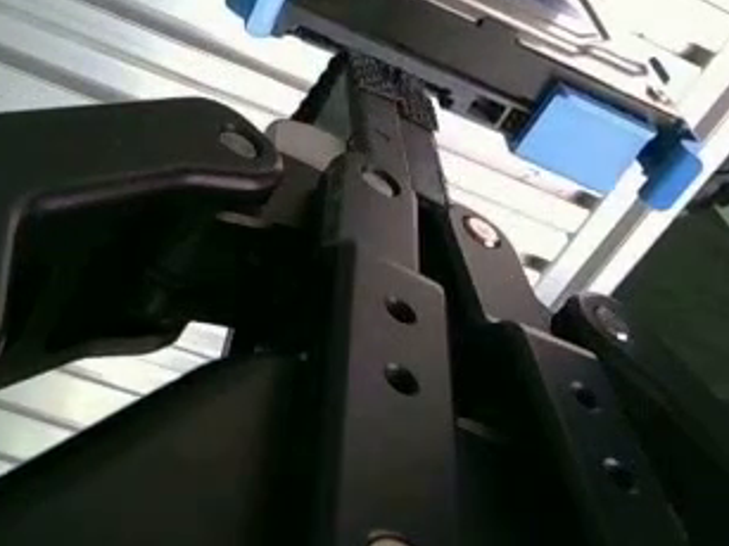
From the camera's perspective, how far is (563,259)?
44.7cm

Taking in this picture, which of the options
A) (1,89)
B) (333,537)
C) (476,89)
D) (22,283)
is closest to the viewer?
(333,537)

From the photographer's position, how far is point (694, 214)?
4.749ft

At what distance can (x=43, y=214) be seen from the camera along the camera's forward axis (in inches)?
3.36

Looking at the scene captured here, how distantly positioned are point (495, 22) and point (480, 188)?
222 mm

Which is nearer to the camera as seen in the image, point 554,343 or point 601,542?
point 601,542

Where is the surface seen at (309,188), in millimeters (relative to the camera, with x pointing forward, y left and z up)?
(122, 7, 11)

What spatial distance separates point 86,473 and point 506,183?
14.32 inches

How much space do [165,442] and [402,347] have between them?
0.080ft

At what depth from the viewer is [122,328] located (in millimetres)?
106

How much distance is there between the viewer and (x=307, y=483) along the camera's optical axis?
74 mm

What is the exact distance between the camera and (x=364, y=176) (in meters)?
0.123

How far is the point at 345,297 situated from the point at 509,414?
0.022 metres

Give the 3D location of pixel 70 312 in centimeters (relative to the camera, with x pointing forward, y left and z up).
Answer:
(10.0, 3.1, -0.4)

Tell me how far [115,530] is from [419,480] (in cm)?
2.3

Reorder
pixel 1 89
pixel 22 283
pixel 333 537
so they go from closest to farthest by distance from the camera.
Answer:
1. pixel 333 537
2. pixel 22 283
3. pixel 1 89

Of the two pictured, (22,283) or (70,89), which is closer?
(22,283)

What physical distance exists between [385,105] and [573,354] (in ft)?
0.207

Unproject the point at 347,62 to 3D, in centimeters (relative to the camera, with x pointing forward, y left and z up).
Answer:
(16.5, 0.3, 3.7)

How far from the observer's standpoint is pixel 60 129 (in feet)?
0.310

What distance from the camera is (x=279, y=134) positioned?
131mm

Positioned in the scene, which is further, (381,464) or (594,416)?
(594,416)

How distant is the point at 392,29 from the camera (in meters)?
0.199
